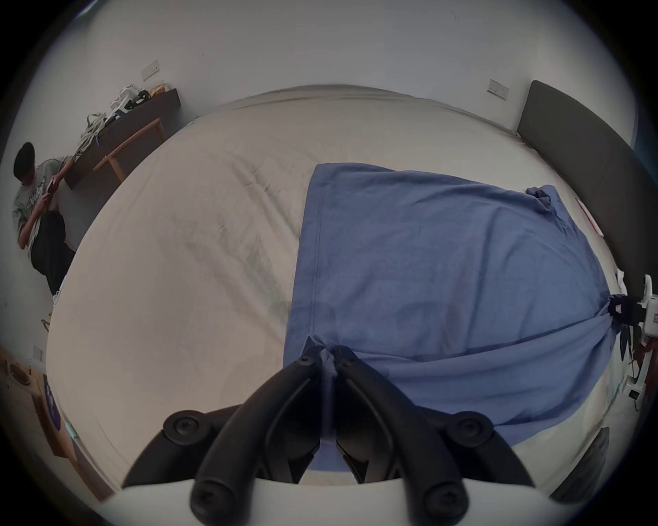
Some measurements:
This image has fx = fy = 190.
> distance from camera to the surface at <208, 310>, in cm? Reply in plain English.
15.7 centimetres, roughly.
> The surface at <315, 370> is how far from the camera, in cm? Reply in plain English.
8.1 centimetres or so.
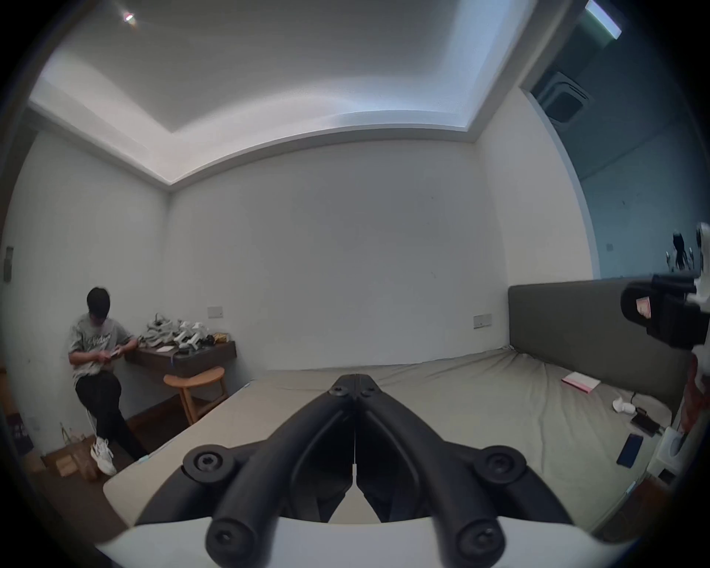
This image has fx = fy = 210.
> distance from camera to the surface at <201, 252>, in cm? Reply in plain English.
152.7 centimetres, roughly.
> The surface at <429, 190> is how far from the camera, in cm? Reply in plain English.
149.0 centimetres or so.
